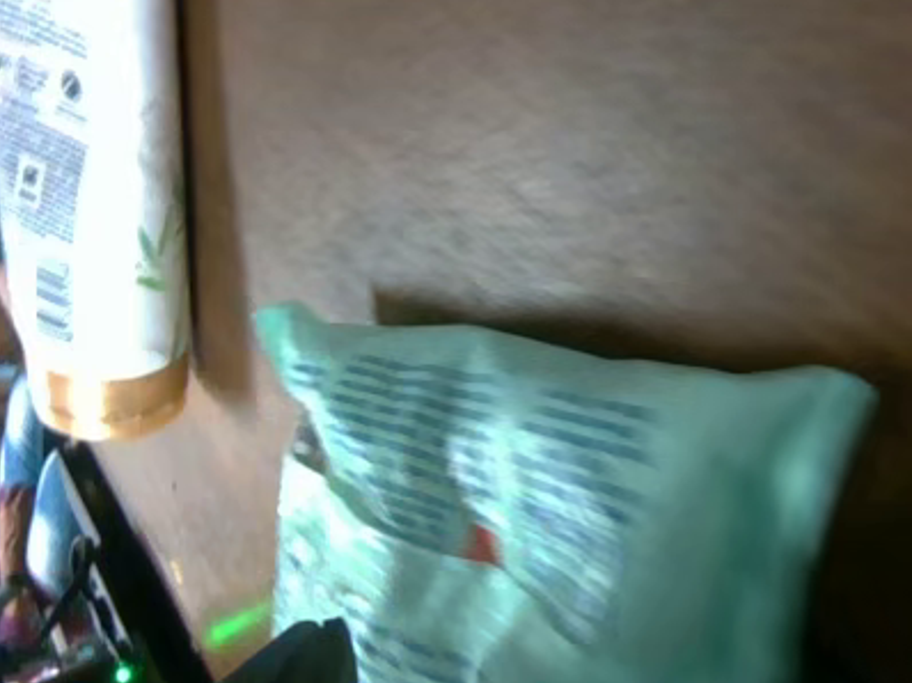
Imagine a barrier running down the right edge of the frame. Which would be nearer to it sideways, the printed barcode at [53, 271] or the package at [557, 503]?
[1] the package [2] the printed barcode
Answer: [1]
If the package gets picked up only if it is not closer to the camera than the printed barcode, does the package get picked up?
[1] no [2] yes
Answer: [1]
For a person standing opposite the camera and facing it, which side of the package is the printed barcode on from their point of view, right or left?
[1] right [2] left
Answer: [1]
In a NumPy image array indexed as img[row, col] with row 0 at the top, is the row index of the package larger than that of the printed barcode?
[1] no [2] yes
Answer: [2]
